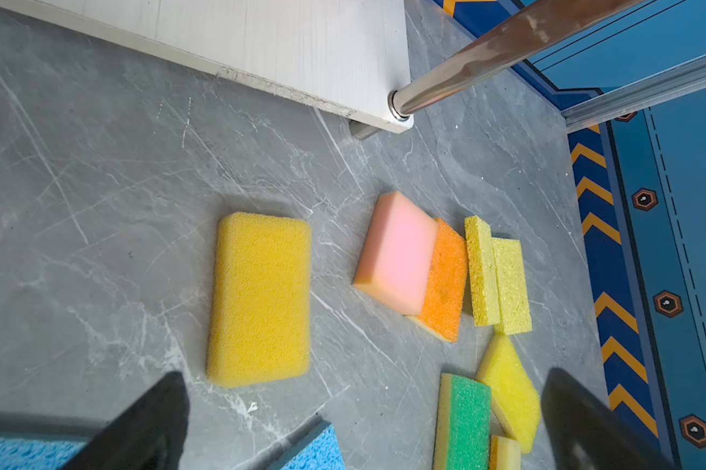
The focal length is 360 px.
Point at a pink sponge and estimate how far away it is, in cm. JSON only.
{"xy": [392, 274], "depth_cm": 35.0}
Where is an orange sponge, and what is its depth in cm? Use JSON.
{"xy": [446, 282], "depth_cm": 41.6}
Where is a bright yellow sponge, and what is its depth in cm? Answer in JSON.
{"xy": [515, 312], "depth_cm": 50.4}
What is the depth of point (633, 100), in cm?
80.2
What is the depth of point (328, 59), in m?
0.311
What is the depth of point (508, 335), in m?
0.482
